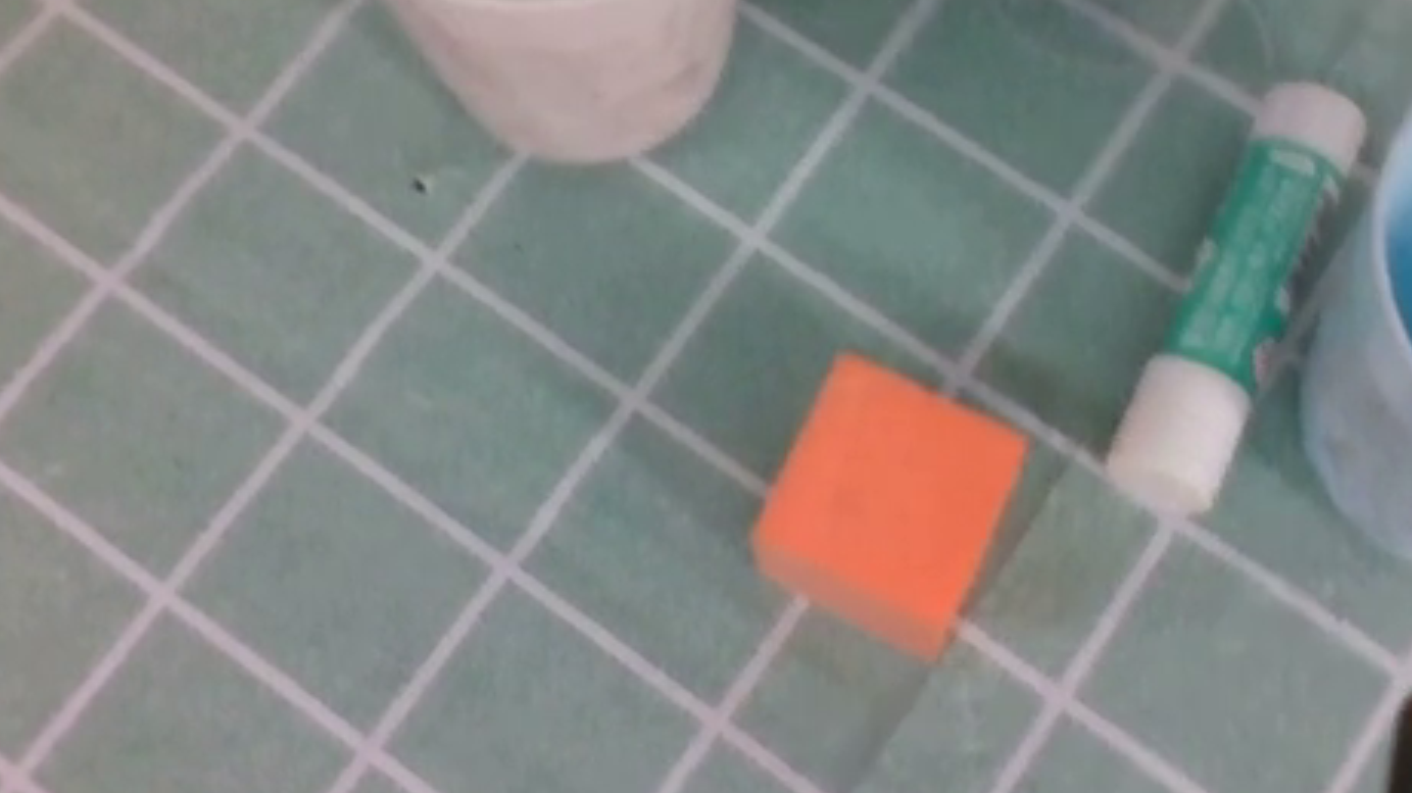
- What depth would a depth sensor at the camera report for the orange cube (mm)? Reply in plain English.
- It's about 322 mm away.
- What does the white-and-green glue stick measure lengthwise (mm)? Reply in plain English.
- Looks like 93 mm.
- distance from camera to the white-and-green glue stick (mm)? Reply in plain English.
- The depth is 365 mm.
